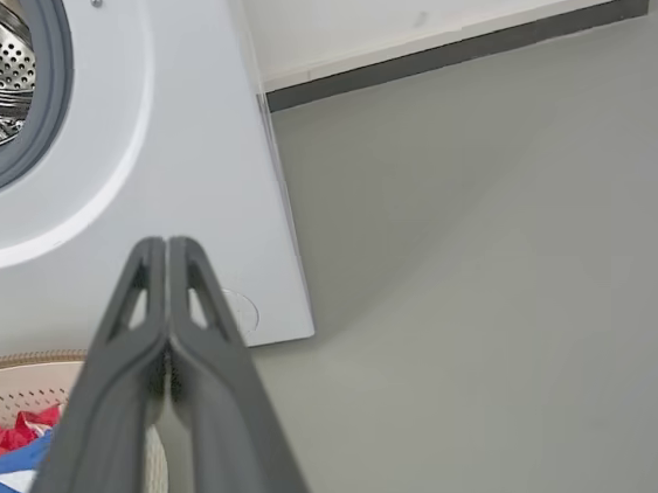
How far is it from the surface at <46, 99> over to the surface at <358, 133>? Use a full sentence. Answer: A straight line from the surface at <46, 99> to the surface at <358, 133> would be 0.670 meters long.
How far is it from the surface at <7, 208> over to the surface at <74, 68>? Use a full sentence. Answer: A straight line from the surface at <7, 208> to the surface at <74, 68> would be 0.173 meters long.
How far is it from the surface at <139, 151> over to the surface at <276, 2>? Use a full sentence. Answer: A straight line from the surface at <139, 151> to the surface at <276, 2> would be 0.627 meters long.
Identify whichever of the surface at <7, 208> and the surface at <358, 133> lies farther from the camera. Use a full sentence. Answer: Comparing how far the surface at <7, 208> and the surface at <358, 133> are from the camera, the farther is the surface at <358, 133>.
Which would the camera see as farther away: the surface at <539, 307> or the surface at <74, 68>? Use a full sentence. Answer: Of the surface at <539, 307> and the surface at <74, 68>, the one farther from the camera is the surface at <539, 307>.
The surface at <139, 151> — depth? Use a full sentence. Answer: The z-distance from the camera to the surface at <139, 151> is 0.490 meters.
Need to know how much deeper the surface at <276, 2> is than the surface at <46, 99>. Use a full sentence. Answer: The additional distance from the camera to the surface at <276, 2>, beyond the surface at <46, 99>, is 0.553 meters.
